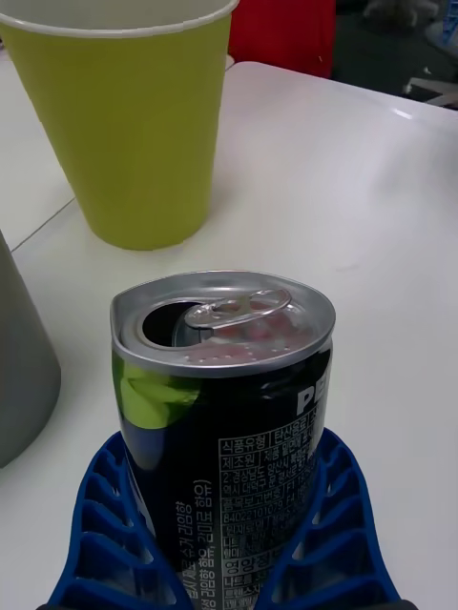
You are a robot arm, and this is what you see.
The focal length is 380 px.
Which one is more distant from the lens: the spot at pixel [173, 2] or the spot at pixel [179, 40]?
the spot at pixel [173, 2]
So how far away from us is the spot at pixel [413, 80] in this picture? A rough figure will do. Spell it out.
ninety-one inches
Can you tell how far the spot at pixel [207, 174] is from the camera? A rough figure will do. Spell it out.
sixteen inches
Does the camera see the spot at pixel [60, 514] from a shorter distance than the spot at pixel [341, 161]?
yes
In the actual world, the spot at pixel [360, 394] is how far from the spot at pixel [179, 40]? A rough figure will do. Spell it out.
thirteen inches
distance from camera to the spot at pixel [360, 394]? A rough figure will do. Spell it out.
thirteen inches
